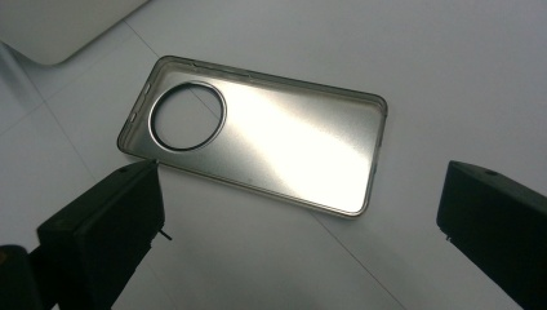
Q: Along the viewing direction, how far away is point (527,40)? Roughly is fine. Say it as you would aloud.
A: nineteen centimetres
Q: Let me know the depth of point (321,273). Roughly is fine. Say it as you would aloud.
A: fifteen centimetres
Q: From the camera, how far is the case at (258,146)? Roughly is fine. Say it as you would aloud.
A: nineteen centimetres
